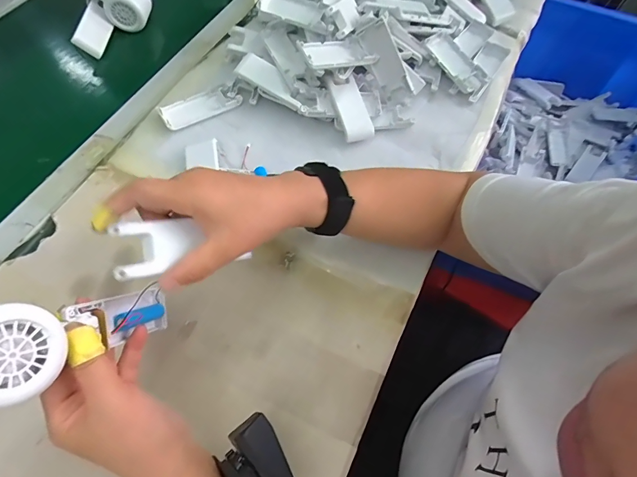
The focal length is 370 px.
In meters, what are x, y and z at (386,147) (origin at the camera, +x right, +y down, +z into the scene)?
(0.086, -0.117, 0.477)

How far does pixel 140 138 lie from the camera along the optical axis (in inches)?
18.13

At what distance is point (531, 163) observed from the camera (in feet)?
2.339

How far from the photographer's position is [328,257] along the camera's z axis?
0.413 m

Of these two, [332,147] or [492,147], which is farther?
[492,147]

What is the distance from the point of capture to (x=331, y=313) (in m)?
0.388

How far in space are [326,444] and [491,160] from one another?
0.562 meters

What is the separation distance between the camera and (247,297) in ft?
1.265

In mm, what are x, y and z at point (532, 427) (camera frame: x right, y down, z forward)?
(144, 127, 251)

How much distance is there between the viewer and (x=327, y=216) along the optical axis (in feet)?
1.029

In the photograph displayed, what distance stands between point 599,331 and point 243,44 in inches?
20.17

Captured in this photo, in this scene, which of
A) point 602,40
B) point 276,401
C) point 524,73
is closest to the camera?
point 276,401

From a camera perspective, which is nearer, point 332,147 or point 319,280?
point 319,280

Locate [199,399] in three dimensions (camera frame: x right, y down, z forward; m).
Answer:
(-0.111, 0.150, 0.348)

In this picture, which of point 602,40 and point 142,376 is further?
point 602,40

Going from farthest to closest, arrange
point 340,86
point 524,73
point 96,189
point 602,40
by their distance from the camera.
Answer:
point 524,73, point 602,40, point 340,86, point 96,189

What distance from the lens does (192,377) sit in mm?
355

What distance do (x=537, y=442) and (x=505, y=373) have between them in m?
0.054

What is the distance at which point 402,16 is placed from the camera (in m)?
0.489

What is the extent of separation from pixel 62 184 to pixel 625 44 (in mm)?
898

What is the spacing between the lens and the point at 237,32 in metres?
0.515

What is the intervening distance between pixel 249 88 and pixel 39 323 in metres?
0.376

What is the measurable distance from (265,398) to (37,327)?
0.198 meters
